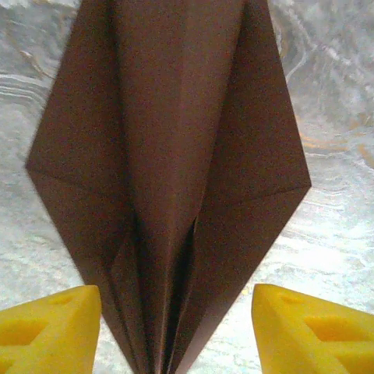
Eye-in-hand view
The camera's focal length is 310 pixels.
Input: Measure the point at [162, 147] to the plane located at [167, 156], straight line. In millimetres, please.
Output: 4 millimetres
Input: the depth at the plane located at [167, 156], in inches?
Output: 4.2 inches
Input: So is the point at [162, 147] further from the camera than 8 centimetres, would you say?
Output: yep
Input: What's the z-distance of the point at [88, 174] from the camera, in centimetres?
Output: 11.9 centimetres
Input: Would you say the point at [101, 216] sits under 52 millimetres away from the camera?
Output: nope
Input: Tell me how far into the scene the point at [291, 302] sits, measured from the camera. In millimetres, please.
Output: 79 millimetres
